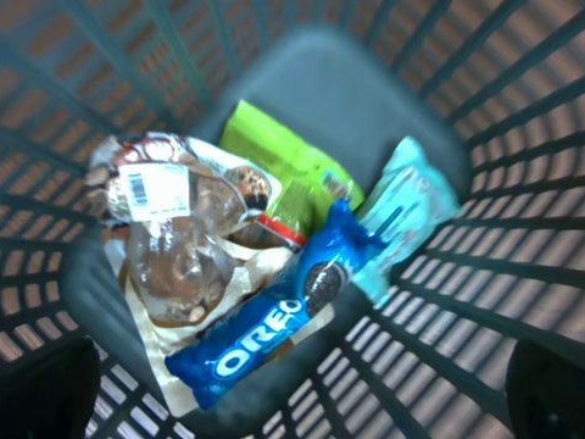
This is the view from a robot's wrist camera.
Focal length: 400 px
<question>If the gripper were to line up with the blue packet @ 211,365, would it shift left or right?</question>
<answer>left</answer>
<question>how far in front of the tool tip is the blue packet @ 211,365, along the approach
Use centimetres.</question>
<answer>14 cm</answer>
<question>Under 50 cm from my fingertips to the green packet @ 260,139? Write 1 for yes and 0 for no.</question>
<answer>1</answer>
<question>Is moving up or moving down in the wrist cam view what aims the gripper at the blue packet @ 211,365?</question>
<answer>down</answer>
